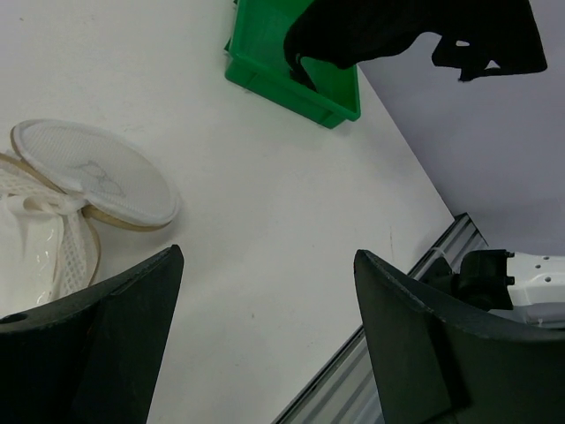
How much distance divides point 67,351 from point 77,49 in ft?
1.549

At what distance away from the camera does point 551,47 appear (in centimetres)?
58.1

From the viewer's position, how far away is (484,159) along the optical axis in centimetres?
72.4

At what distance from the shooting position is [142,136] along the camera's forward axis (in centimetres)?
43.1

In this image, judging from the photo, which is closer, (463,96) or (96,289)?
(96,289)

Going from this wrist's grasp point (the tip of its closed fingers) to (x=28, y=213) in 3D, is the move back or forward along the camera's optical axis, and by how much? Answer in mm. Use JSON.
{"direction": "forward", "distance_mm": 95}

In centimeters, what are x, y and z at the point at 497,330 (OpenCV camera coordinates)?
(4.1, 2.2, 6.5)

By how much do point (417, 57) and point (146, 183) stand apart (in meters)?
0.631

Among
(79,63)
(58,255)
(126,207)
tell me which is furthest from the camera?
(79,63)

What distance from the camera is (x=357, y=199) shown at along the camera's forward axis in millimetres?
611

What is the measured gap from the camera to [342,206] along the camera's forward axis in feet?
1.918

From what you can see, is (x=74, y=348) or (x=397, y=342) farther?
(x=397, y=342)

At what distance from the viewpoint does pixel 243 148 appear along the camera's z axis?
0.510 metres

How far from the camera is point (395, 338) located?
0.097 meters

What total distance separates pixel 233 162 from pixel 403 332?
0.427 metres

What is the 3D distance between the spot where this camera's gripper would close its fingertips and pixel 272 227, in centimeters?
34.0

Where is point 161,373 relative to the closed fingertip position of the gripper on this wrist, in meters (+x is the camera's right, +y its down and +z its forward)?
(-0.116, 0.144, 0.200)

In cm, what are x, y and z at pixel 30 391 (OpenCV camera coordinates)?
(-4.6, 3.3, 6.3)

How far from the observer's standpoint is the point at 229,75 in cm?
53.4

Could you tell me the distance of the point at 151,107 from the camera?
45.1cm

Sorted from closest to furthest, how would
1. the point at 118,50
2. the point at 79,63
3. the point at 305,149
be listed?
the point at 79,63, the point at 118,50, the point at 305,149

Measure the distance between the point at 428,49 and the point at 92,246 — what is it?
0.731 meters

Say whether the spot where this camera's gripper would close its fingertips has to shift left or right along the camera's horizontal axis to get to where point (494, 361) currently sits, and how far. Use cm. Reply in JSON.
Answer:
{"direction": "right", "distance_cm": 3.8}

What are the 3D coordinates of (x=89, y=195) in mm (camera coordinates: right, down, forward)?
(-155, -15, 278)

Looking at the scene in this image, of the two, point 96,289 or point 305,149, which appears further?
point 305,149

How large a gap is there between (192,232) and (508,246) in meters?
0.710

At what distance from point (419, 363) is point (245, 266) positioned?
1.227 feet
